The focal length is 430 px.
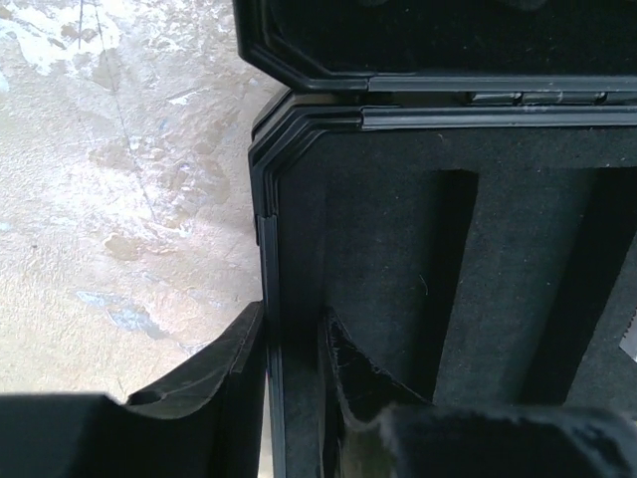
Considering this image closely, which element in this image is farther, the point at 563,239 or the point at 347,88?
the point at 563,239

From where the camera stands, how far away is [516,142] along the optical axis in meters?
0.106

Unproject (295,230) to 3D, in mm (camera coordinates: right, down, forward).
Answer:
(-6, -2, 112)

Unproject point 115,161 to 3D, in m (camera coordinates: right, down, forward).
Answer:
(-0.071, -0.027, 0.150)

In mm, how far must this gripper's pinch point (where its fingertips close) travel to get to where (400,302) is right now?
40

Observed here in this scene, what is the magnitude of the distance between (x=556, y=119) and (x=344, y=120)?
52 millimetres

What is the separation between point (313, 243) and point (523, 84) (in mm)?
62

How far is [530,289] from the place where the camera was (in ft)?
0.515

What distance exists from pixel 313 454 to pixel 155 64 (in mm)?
145

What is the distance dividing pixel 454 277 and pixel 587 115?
5.7 cm

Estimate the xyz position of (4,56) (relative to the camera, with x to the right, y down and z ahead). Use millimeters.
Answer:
(-97, -56, 130)

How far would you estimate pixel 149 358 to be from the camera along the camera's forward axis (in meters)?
0.197

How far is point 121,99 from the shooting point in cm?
14.0

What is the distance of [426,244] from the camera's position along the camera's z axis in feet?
0.479

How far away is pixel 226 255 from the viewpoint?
0.570 ft

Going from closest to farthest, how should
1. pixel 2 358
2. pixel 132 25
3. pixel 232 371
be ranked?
pixel 232 371 < pixel 132 25 < pixel 2 358

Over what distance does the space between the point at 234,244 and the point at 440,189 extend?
0.082m

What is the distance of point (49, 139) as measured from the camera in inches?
5.66

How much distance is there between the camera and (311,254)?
11.6cm

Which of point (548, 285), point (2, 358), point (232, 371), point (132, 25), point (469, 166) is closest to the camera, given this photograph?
point (232, 371)

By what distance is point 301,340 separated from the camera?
0.130m

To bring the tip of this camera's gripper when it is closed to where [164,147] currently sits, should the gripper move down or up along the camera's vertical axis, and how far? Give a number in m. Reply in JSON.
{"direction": "up", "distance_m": 0.057}

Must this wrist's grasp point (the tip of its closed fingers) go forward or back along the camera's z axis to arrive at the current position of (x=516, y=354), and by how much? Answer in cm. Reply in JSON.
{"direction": "forward", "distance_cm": 2.4}

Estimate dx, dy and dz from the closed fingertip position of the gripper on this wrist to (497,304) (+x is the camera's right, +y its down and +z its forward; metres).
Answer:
(0.075, -0.001, 0.011)

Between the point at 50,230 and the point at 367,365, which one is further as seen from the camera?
the point at 50,230

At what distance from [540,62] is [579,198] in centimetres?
6.5
